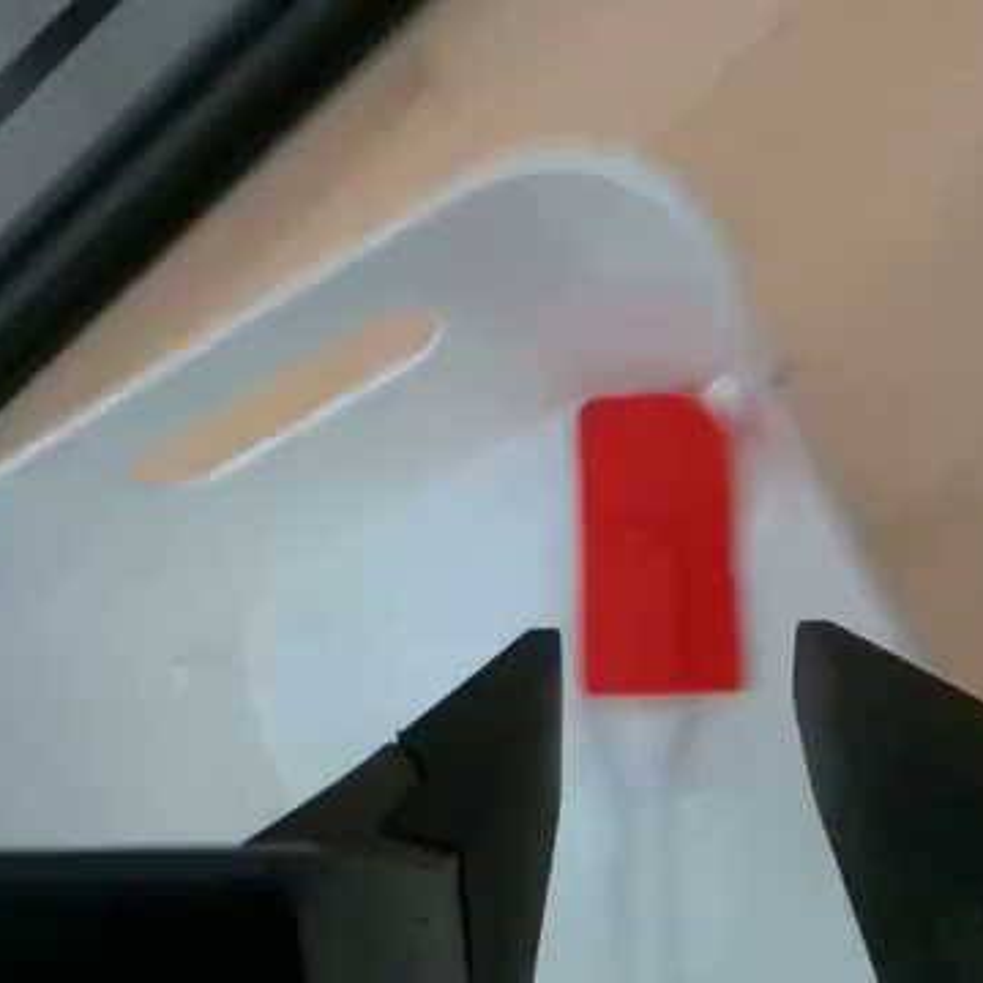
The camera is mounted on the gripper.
**I need the approach-axis distance from the fingertips to the red spatula at [662, 542]. Use centimeters.**
6.9

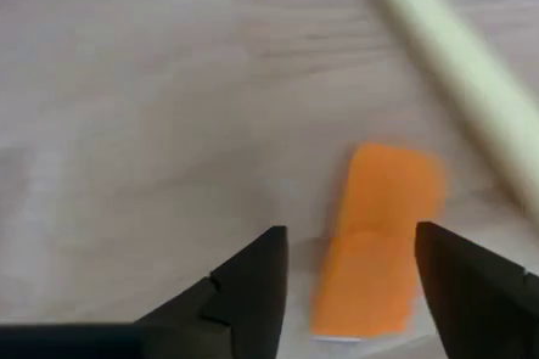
**I need the approach-axis distance from the fingertips to the pale-handled knife at [492, 104]. Use centimeters.**
1.2

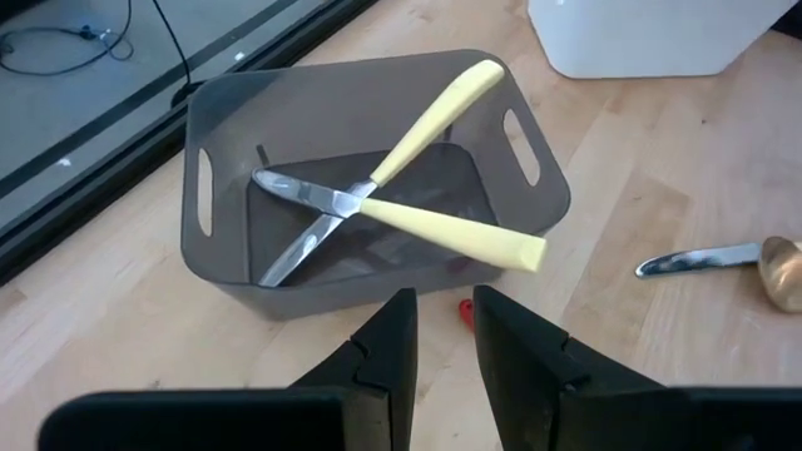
**I need the approach-axis distance from the fingertips to the grey bin at [238, 271]. Use centimeters.**
13.2

